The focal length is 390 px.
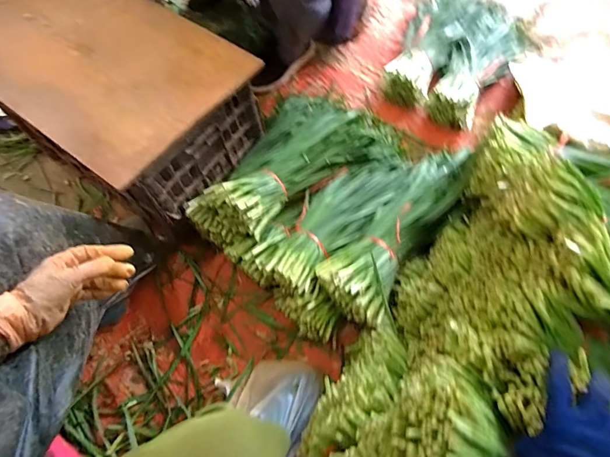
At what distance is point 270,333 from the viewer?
31.39 inches

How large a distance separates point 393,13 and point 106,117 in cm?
97.7

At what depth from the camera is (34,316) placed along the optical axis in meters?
0.432

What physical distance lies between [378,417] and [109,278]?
0.398 m

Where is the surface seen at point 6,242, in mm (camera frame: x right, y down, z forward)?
(-334, 16, 452)

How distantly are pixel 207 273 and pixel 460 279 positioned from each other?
517 mm

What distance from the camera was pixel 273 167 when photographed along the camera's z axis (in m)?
0.809

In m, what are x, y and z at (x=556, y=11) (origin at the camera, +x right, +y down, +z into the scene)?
(0.809, -0.698, 1.216)

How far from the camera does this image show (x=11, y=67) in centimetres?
74.8

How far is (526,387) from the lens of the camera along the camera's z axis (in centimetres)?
43.8

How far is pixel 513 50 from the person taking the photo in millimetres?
1065

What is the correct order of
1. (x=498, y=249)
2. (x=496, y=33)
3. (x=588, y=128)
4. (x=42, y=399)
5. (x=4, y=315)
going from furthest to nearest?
(x=496, y=33), (x=588, y=128), (x=498, y=249), (x=42, y=399), (x=4, y=315)

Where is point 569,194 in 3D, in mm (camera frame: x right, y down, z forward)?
(348, -44, 495)

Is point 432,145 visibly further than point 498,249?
Yes

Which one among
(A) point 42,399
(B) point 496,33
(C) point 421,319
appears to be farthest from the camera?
(B) point 496,33

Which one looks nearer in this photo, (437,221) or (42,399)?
(42,399)

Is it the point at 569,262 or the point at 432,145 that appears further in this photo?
the point at 432,145

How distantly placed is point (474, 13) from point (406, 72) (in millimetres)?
346

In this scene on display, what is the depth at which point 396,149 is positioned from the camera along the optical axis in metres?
0.910

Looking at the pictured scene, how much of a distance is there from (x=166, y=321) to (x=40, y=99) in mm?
471

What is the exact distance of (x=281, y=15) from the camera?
747 millimetres

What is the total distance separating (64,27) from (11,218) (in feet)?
1.654

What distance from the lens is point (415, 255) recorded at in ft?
2.512
